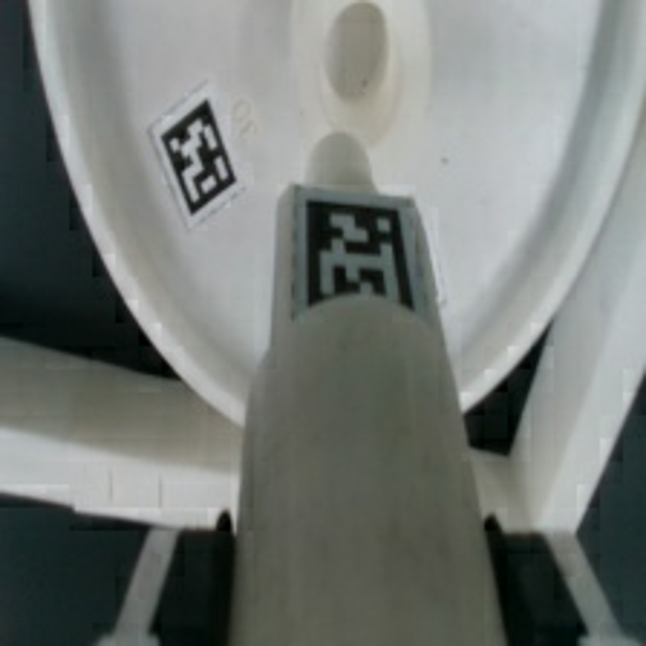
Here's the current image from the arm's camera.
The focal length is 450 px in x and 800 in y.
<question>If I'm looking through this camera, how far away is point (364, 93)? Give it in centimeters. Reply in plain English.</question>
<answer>Relative to the camera, point (364, 93) sits at a depth of 16.9 centimeters.</answer>
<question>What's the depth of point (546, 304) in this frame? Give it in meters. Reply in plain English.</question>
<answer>The camera is separated from point (546, 304) by 0.195 meters.</answer>
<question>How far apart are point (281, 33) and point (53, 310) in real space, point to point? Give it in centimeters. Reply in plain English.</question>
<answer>The real-world distance between point (281, 33) and point (53, 310) is approximately 11.8 centimeters.</answer>
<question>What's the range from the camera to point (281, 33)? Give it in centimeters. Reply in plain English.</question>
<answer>Point (281, 33) sits 16.1 centimeters from the camera.</answer>
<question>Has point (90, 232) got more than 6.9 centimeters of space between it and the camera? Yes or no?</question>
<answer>Yes.</answer>
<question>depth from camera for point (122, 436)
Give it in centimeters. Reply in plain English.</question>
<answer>Point (122, 436) appears at a camera distance of 18.9 centimeters.</answer>
